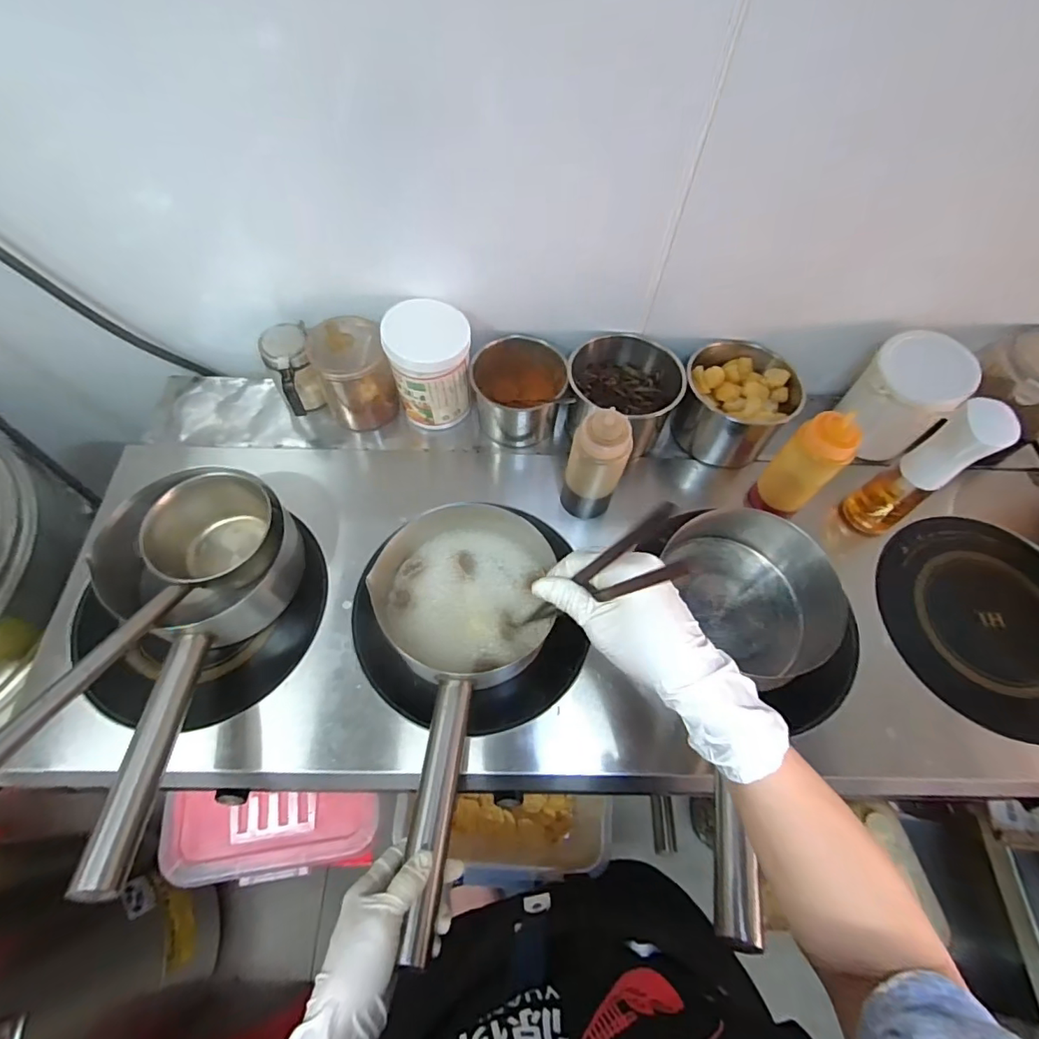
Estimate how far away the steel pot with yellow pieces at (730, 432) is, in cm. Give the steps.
Endpoints: (678, 406), (803, 406)
Physical span ≈ 18.6 cm
Span in pixels = 803 - 678 = 125 px
Focal length ≈ 530 px
Distance from the camera = focal length * physical span / span in pixels = 530 * 18.6 / 125 = 78.9 cm
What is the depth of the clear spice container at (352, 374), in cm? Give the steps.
Endpoints: (336, 317), (370, 432)
Physical span ≈ 17.6 cm
Span in pixels = sqrt((370 - 336)^2 + (432 - 317)^2) = 120 px
Distance from the camera = focal length * physical span / span in pixels = 530 * 17.6 / 120 = 77.7 cm
